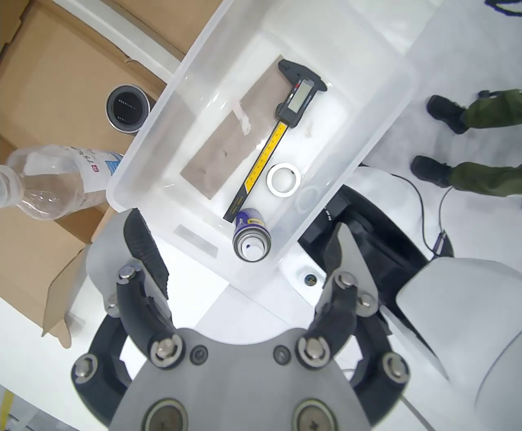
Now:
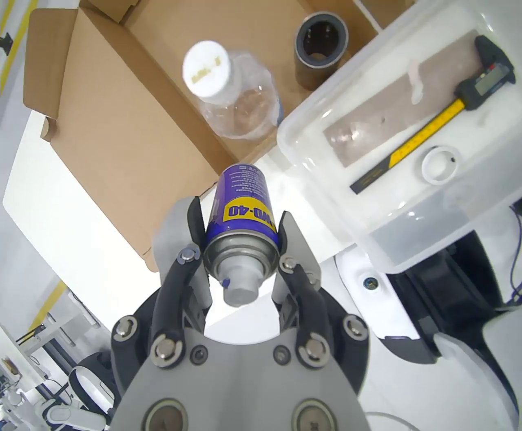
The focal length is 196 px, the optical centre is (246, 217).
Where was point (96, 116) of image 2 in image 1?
out of view
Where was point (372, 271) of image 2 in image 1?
[309, 268]
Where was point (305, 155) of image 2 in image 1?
[172, 198]
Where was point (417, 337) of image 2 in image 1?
hidden
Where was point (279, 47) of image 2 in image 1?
hidden
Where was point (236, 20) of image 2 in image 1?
[73, 93]
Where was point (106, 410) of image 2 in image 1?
out of view
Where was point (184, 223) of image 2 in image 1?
moved
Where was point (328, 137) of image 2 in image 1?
[186, 177]
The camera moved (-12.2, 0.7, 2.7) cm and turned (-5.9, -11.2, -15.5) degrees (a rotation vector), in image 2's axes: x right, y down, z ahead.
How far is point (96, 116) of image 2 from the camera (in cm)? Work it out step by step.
Match in image 1: out of view, so can't triangulate
Depth by eye ≈ 29.2 cm
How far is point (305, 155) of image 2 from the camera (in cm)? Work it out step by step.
Match in image 1: (172, 198)
Lens distortion: small
Corrected for the turn = (172, 198) rotated by (5.9, 11.2, 15.5) degrees = (222, 165)
Shift in x = 222 - 305 = -83 px
Pixels from centre = 222 - 246 = -24 px
Depth = (focal length × move right - pixels from centre × move ahead) / shift = (196 × (-12.2) - (-24) × 2.7) / (-83) = (-2391.2 - (-64.8)) / (-83) = -2326.4 / (-83) = 28.0 cm
